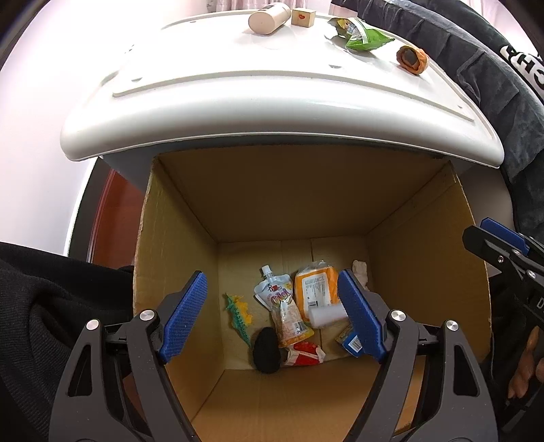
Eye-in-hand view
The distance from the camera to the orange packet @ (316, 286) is 39.3 centimeters.
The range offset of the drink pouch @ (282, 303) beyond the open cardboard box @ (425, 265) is 10.6 centimeters.
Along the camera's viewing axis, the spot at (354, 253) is 45.0 centimeters out.
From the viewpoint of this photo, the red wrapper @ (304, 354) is 34.1 centimeters away.
